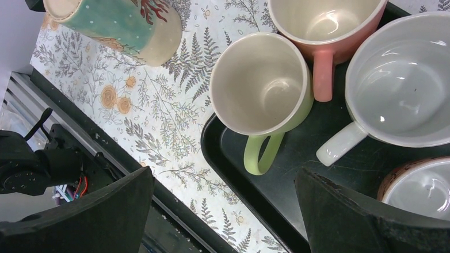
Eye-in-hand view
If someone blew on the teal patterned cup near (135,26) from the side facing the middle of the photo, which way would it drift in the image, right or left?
Left
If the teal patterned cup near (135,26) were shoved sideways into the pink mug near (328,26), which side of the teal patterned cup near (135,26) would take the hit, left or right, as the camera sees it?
Right
